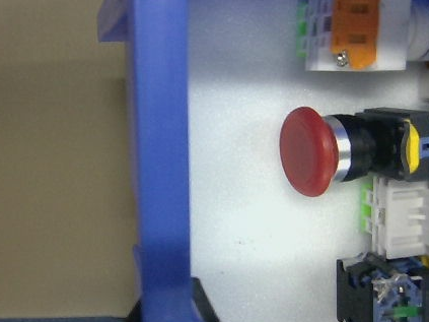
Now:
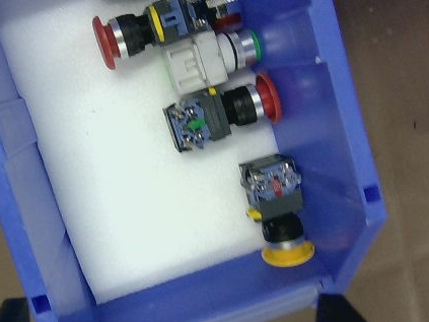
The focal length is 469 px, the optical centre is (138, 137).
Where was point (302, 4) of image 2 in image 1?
out of view
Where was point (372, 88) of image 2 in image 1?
out of view
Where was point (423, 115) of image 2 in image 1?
out of view
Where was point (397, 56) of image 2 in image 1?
out of view
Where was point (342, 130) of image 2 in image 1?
out of view
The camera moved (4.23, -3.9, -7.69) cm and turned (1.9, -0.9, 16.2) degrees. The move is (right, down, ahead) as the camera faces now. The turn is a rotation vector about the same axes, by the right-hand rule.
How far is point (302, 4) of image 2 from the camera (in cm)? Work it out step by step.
Same point in image 1: out of view, so can't triangulate
Estimated depth ≈ 25.4 cm
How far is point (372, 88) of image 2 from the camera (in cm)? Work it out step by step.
Same point in image 1: out of view, so can't triangulate
Estimated depth ≈ 39.2 cm
